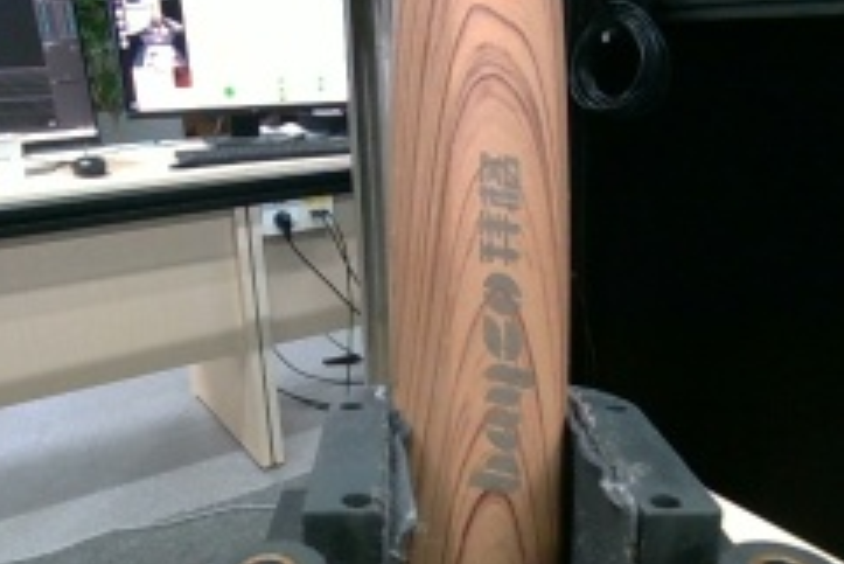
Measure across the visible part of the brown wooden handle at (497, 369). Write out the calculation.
Real size: about 2.3 cm
Edges: (390, 369), (565, 369)
Apparent size = 565 - 390 = 175 px
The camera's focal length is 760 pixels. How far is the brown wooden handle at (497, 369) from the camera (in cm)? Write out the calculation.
Depth = focal length * real size / apparent size = 760 * 2.3 / 175 = 10.0 cm
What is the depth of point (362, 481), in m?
0.08
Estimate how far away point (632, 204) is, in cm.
138.4
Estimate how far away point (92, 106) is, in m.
1.75
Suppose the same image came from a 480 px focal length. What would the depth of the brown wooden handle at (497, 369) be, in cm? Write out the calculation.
Depth = focal length * real size / apparent size = 480 * 2.3 / 175 = 6.3 cm
